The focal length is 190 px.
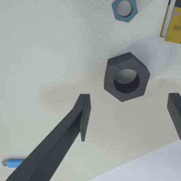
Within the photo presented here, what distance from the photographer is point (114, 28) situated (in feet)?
0.563

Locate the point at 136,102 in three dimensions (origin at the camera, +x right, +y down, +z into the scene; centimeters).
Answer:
(5.0, 1.3, 20.6)

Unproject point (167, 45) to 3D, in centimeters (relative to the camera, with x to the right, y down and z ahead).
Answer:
(7.3, -4.3, 17.5)

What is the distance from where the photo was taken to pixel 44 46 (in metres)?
0.184

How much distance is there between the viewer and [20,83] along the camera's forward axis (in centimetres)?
20.3

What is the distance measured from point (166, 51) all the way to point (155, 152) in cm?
13.3

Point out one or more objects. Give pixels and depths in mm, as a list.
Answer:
- nut (129, 87): 186 mm

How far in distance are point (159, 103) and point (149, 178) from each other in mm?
124

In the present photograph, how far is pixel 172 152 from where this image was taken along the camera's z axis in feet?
0.784

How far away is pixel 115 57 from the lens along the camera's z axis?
0.592 feet

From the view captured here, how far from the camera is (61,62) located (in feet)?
0.624

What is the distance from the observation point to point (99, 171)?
26.0 centimetres

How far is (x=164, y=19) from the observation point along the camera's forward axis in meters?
0.163
